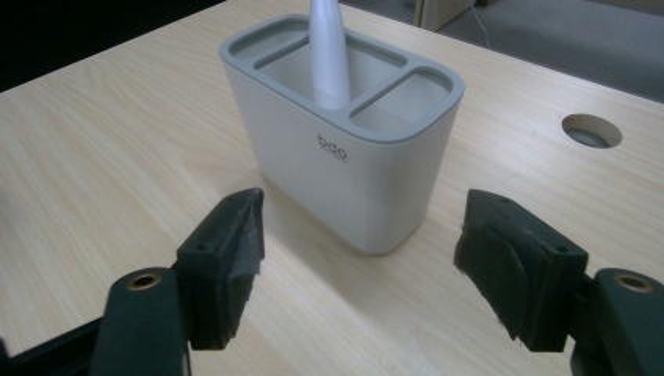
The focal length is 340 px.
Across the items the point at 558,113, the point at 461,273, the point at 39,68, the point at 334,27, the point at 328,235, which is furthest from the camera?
the point at 39,68

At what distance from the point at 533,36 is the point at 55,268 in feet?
7.108

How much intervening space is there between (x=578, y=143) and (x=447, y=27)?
5.942 feet

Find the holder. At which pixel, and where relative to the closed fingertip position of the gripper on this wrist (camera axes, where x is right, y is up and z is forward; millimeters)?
(345, 132), offset (-2, 33, 48)

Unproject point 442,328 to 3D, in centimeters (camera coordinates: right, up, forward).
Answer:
(6.9, -8.7, 21.0)

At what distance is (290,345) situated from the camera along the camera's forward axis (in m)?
0.208

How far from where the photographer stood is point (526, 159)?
29.7 centimetres

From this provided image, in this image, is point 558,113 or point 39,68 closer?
point 558,113

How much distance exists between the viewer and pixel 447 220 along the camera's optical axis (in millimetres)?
260

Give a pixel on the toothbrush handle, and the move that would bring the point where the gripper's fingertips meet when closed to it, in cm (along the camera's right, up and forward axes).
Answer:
(329,52), offset (-1.0, 9.2, 10.2)

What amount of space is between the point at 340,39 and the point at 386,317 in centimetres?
17.8

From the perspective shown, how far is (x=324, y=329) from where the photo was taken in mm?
212

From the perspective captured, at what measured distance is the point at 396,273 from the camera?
23.4 cm

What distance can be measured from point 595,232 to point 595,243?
0.010 meters

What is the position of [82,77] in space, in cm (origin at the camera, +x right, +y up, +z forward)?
(-31.0, 13.7, 41.9)

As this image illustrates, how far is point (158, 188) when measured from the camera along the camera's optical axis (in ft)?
0.964

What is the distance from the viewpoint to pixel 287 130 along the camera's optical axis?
0.662 ft

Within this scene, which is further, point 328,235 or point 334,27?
point 328,235

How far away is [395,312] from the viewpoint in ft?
0.714
